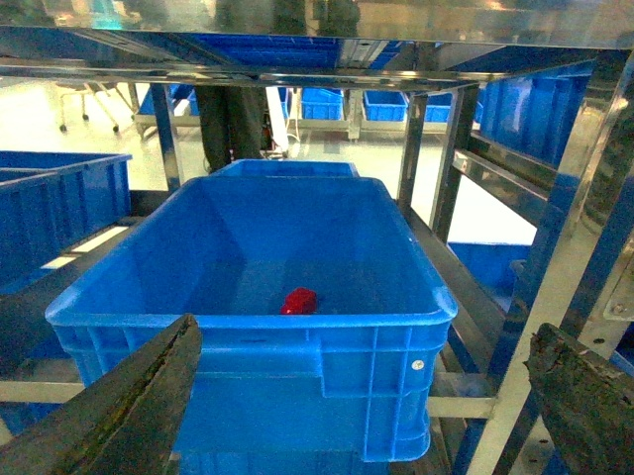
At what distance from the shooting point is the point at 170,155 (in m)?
1.067

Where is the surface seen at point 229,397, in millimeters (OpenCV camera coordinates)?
(-76, 123, 328)

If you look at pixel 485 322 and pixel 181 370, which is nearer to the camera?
pixel 181 370

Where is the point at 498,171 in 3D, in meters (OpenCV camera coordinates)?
(0.346, -0.150, 0.776)

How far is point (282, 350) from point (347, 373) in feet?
0.200

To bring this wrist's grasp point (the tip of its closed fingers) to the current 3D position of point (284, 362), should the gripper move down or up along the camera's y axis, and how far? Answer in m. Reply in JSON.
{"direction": "down", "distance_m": 0.063}

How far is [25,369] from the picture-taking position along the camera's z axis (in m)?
0.487

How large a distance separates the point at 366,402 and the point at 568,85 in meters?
0.676

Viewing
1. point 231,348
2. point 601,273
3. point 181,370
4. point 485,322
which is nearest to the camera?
point 181,370

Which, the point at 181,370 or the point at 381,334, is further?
the point at 381,334

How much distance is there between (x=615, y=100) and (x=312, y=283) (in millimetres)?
475

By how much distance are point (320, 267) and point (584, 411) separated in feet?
2.120

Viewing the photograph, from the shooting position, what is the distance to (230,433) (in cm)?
35.1

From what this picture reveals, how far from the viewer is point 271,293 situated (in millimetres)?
645

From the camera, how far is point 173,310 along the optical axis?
538 millimetres

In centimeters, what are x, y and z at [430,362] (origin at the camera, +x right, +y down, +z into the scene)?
(8.9, 9.4, 32.6)

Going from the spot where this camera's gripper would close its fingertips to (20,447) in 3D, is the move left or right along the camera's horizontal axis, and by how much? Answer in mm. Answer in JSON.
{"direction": "left", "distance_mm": 56}

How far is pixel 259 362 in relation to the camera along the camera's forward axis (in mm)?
297

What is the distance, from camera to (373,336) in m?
0.301

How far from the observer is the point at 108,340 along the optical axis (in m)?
0.306

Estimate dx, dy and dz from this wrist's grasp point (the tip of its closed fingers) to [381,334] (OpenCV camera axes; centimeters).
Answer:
(3.7, 4.4, 20.2)

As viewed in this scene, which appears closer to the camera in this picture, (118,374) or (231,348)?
(118,374)

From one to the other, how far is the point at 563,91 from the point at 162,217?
713 millimetres

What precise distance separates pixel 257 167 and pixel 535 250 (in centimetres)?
82.6

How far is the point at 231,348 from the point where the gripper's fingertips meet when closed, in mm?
214

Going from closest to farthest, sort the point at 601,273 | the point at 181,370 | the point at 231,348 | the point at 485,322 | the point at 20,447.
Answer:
the point at 20,447 < the point at 181,370 < the point at 231,348 < the point at 601,273 < the point at 485,322

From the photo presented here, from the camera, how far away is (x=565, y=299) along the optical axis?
39.7 centimetres
